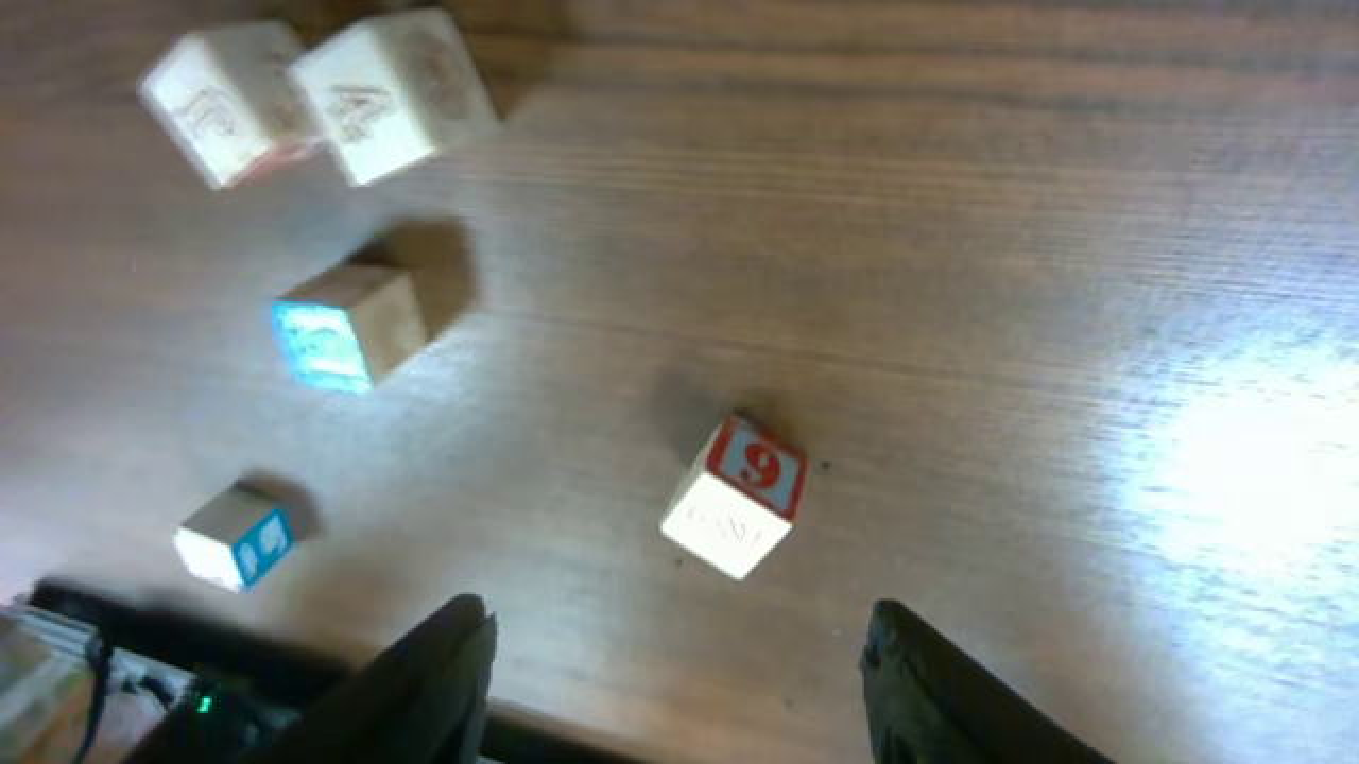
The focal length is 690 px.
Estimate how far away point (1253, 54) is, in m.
0.129
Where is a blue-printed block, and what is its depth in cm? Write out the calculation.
Position in the image: (234, 540)
Endpoints: (208, 503), (263, 573)
Apparent span = √((263 - 208)² + (573 - 503)²) = 89 px
Actual span ≈ 4.2 cm
Depth = focal length × actual span / apparent span = 690 × 4.2 / 89 = 32.6 cm
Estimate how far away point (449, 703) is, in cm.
7.9
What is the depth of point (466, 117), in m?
0.173
